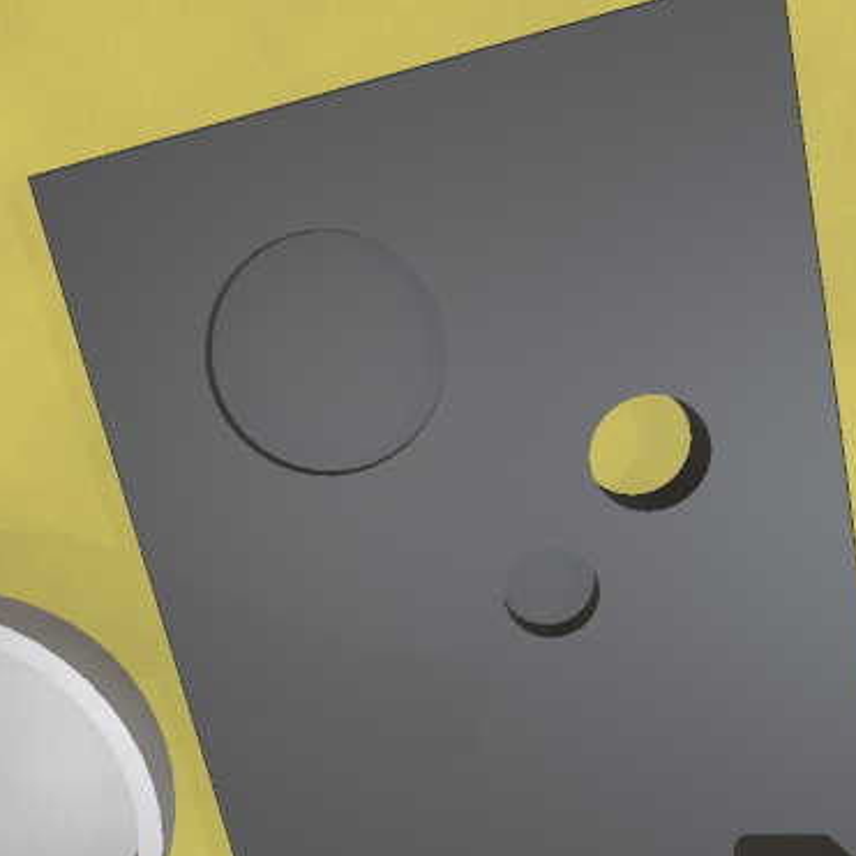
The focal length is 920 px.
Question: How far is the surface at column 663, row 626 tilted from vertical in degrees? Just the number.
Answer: 90

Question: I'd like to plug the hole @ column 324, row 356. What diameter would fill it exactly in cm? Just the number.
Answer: 4

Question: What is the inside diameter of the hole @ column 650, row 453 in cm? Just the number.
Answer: 2

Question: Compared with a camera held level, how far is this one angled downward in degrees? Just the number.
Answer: 82

